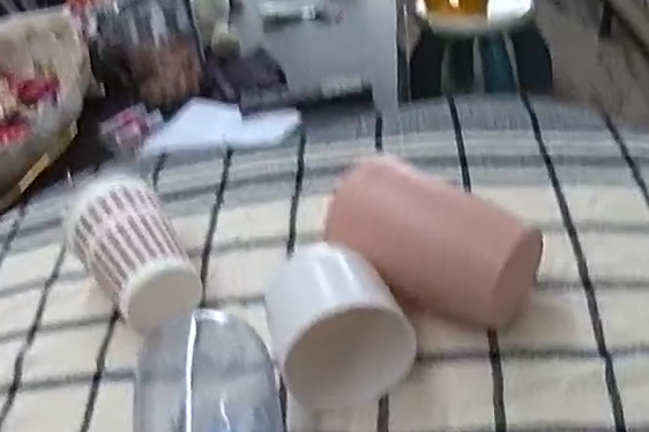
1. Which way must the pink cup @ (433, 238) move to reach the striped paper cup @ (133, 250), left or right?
left
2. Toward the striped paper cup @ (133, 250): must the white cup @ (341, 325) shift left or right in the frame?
left
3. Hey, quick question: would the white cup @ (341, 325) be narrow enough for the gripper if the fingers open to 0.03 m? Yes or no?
No.
